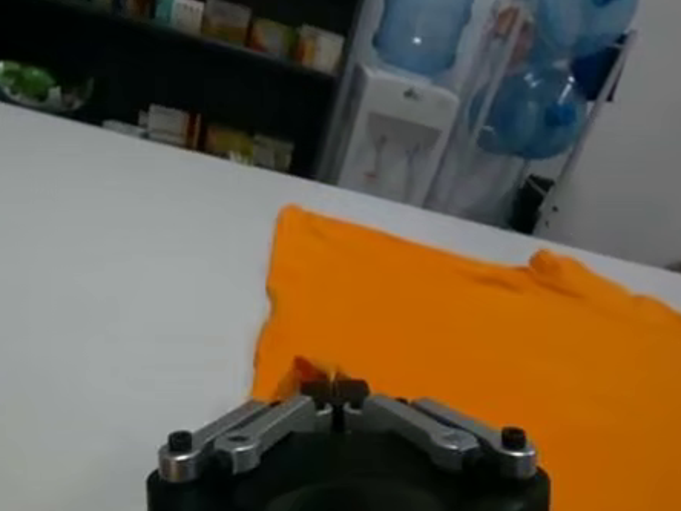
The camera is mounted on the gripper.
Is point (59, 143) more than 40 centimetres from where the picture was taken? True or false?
true
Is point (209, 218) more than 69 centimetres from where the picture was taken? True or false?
false
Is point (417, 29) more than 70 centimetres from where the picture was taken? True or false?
true
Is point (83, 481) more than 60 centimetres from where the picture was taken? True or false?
false
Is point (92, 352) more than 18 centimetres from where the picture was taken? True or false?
true
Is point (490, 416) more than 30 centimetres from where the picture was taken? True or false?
true
